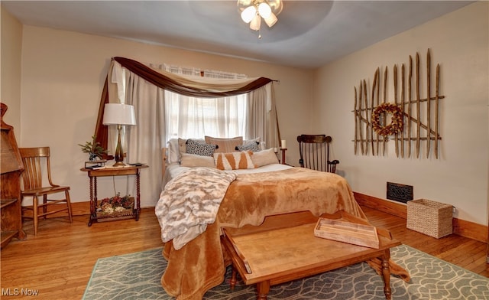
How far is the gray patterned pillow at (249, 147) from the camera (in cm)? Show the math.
Opposite edges: (235, 148), (259, 146)
Real size ≈ 37.0 cm
Apparent size = √((259 - 235)² + (148 - 146)²) = 24 px
Focal length ≈ 230 px
Depth = focal length · real size / apparent size = 230 · 37.0 / 24 = 354.6 cm
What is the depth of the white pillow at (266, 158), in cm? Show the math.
Opposite edges: (252, 161), (276, 155)
Real size ≈ 35.9 cm
Apparent size = √((276 - 252)² + (161 - 155)²) = 25 px
Depth = focal length · real size / apparent size = 230 · 35.9 / 25 = 330.3 cm
